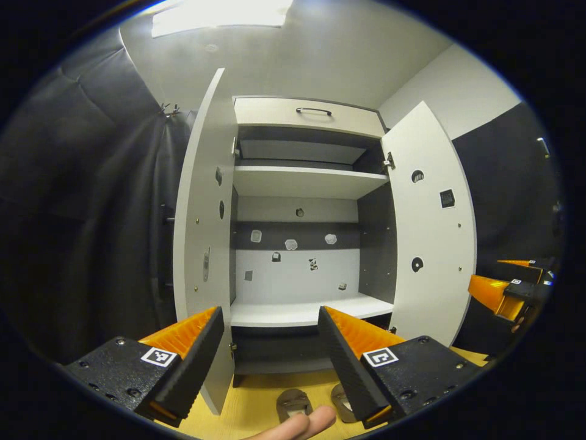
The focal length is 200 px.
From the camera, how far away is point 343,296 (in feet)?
2.261

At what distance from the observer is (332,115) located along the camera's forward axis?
55.9 centimetres

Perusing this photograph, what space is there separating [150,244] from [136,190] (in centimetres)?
26.7

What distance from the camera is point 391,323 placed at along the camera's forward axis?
17.29 inches

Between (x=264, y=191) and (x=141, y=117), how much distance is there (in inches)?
27.46

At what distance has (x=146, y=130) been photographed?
614 millimetres

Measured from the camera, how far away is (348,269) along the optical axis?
734 mm

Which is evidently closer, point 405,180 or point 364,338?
point 364,338

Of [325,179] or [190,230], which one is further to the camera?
[325,179]

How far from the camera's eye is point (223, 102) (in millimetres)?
302

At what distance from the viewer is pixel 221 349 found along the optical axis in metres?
0.279

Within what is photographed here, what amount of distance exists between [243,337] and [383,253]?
0.607m

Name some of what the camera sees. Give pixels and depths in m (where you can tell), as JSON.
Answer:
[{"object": "shoe cabinet", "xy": [303, 183], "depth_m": 0.619}, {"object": "yellow floor", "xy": [260, 400]}]

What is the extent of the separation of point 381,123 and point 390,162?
209mm

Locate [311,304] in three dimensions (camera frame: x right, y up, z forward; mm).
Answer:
(67, -321, 599)

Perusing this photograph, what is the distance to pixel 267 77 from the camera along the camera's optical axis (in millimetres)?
1353

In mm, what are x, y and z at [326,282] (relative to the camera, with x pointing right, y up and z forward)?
(136, -272, 718)

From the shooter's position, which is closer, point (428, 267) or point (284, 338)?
point (428, 267)
